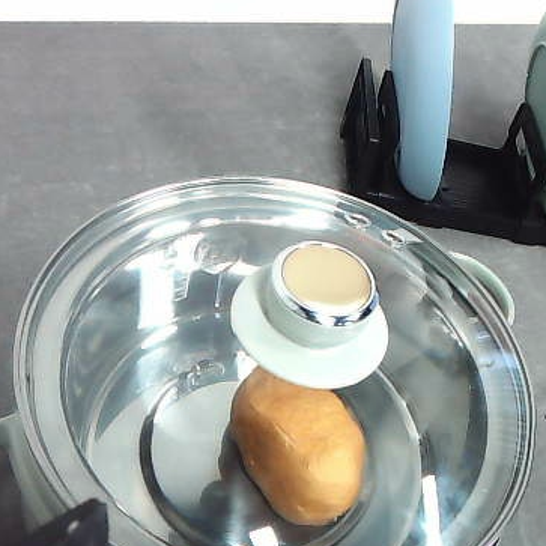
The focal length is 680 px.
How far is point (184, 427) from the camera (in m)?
0.410
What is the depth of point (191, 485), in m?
0.390
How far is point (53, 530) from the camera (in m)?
0.110
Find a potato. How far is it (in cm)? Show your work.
Position in the image: (298, 438)
Endpoints: (250, 375), (347, 509)
Size in the image = sqrt((347 - 250)**2 + (509 - 375)**2) = 165 px
Actual size ~ 8.7 cm
Distance from the camera = focal length * actual size / size in the image = 680 * 8.7 / 165 = 35.9 cm
